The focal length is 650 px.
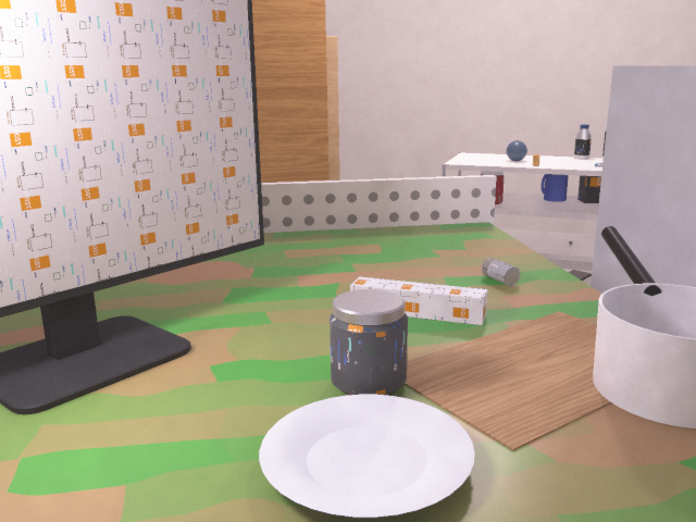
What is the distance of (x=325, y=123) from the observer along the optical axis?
2654 mm

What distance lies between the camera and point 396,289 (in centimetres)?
92.2

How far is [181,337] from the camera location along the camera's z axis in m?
0.844

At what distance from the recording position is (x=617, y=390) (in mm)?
669

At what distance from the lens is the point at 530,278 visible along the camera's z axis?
3.561 feet

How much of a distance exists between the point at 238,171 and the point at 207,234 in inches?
4.01

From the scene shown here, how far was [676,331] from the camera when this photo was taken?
762mm

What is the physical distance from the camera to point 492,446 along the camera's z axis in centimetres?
60.9

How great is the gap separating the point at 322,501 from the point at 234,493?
8.4 cm

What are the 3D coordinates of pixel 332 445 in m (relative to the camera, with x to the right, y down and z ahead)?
(-0.015, 0.174, 0.609)

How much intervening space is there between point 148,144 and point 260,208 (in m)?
0.210

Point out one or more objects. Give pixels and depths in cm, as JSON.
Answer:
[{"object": "jar", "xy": [369, 342], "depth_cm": 67.3}, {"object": "plate", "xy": [367, 456], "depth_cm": 59.1}, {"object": "battery", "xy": [500, 271], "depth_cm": 104.9}, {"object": "pot", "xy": [678, 363], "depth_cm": 61.4}]

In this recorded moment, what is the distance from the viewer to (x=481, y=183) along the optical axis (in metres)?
1.454

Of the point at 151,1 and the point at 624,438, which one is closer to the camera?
the point at 624,438

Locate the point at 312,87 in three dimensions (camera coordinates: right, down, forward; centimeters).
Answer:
(-14.2, -69.9, 260.5)

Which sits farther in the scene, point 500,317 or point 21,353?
point 500,317

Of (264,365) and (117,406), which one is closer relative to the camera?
(117,406)

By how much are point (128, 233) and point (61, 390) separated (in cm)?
20.7
